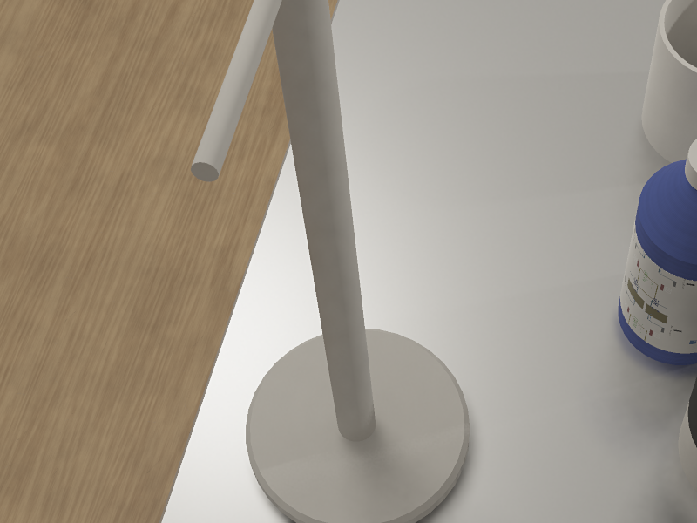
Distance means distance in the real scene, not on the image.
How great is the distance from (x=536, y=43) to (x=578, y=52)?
29 mm

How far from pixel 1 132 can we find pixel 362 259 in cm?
108.7

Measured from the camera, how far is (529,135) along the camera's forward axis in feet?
3.03

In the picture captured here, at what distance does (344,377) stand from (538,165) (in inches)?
9.79

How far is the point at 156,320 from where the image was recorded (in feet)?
5.54

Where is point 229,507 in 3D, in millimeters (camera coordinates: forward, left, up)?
(801, 67, -140)

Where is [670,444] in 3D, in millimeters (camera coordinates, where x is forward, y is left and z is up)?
(804, -183, -104)

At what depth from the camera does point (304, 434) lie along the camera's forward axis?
0.81m

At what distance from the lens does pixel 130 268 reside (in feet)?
5.67

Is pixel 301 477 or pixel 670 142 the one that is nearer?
pixel 301 477

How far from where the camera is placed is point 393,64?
964 mm

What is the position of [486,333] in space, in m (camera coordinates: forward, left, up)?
(0.850, -0.083, -0.043)

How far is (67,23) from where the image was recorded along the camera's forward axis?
1.95 metres

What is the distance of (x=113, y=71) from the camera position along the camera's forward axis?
74.59 inches

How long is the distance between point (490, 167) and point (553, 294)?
10.1cm

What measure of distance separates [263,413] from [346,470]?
60 millimetres

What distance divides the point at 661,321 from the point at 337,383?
191 millimetres

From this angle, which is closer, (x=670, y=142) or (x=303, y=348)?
(x=303, y=348)

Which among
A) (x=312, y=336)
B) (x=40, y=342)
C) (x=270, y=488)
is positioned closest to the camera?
(x=270, y=488)

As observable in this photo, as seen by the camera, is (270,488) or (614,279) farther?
(614,279)

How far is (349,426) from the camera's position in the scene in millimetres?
786

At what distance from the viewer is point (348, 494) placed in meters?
0.79

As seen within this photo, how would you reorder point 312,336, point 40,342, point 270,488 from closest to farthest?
point 270,488
point 312,336
point 40,342
